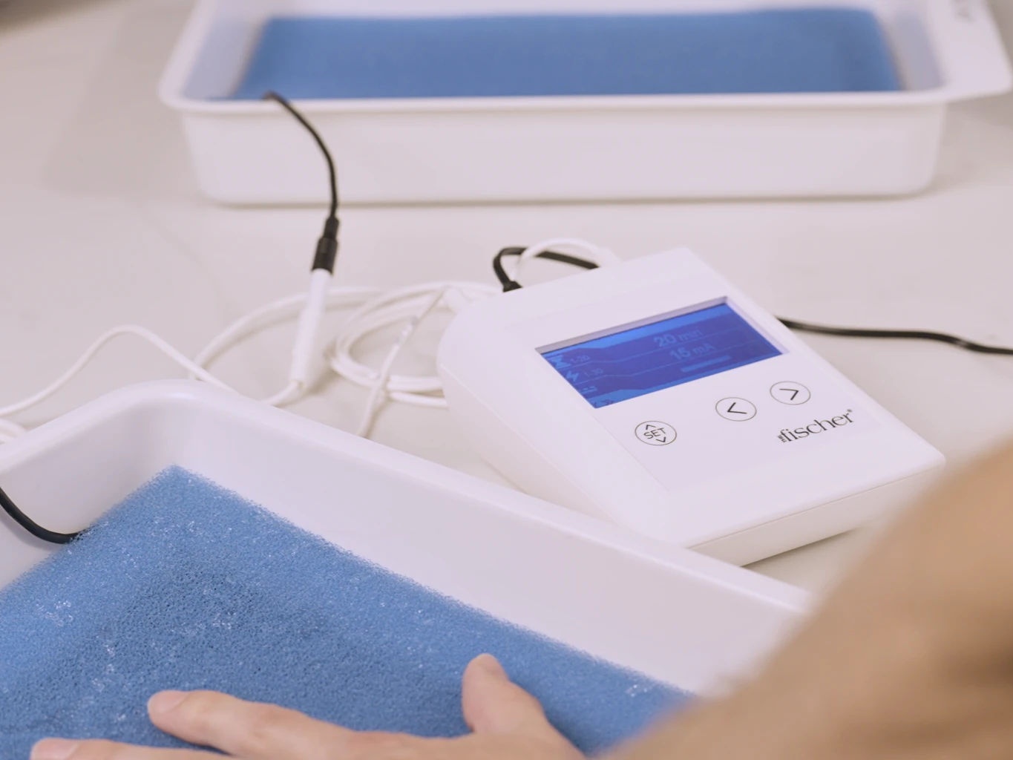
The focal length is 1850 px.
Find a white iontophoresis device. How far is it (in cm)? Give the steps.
Position in the image: (674, 413)
Edge pixels: (443, 340), (922, 486)
Size in the image = √((922 - 443)² + (486 - 340)²) = 501 px
Real size ≈ 16.8 cm
Depth = focal length · real size / size in the image = 1850 · 16.8 / 501 = 62.0 cm
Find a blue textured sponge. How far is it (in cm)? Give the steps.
Position in the image: (570, 57)
Edge pixels: (251, 62), (889, 52)
Size in the image = √((889 - 251)² + (62 - 52)²) = 638 px
Real size ≈ 29.4 cm
Depth = focal length · real size / size in the image = 1850 · 29.4 / 638 = 85.3 cm
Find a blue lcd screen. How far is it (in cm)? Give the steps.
Position in the image: (660, 355)
Edge pixels: (560, 373), (764, 335)
Size in the image = √((764 - 560)² + (373 - 335)²) = 208 px
Real size ≈ 7.2 cm
Depth = focal length · real size / size in the image = 1850 · 7.2 / 208 = 64.0 cm
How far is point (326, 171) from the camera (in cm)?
77.4
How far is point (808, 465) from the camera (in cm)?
60.1
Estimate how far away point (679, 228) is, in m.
0.78
